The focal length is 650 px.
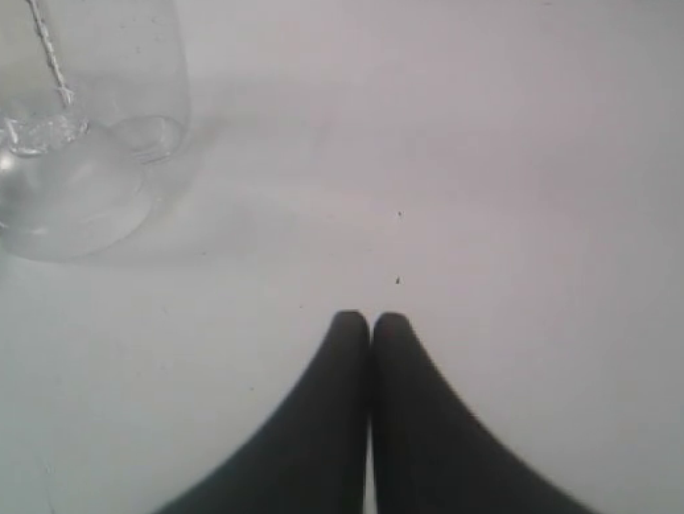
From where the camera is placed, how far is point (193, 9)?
0.688m

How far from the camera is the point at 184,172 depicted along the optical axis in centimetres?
44.6

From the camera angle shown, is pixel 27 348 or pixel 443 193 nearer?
pixel 27 348

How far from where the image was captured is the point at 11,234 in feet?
1.262

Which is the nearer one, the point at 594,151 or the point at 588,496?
the point at 588,496

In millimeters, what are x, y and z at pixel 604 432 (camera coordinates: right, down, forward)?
(111, 74, 282)

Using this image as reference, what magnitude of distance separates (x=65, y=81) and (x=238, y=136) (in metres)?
0.121

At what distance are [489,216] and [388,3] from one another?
0.384 meters

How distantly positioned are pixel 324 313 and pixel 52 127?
18.6 centimetres

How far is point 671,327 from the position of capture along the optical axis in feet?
1.063

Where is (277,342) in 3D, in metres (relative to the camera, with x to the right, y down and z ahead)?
(-0.032, 0.042, 0.328)

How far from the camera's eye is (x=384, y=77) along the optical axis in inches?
21.61

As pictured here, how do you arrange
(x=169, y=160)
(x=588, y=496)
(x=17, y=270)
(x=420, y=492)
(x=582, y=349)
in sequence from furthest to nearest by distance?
(x=169, y=160) > (x=17, y=270) > (x=582, y=349) > (x=588, y=496) > (x=420, y=492)

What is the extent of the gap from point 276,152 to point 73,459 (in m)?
0.246

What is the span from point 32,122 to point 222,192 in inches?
4.59

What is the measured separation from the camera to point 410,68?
1.839 feet

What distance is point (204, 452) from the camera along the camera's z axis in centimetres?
28.5

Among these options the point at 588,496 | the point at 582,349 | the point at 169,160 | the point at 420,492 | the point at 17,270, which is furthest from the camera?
the point at 169,160

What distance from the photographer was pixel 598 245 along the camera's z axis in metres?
0.373

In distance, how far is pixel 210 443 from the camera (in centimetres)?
28.8

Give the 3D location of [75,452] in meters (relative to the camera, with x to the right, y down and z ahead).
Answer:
(-0.112, 0.082, 0.288)

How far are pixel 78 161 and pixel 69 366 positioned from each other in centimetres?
11.5
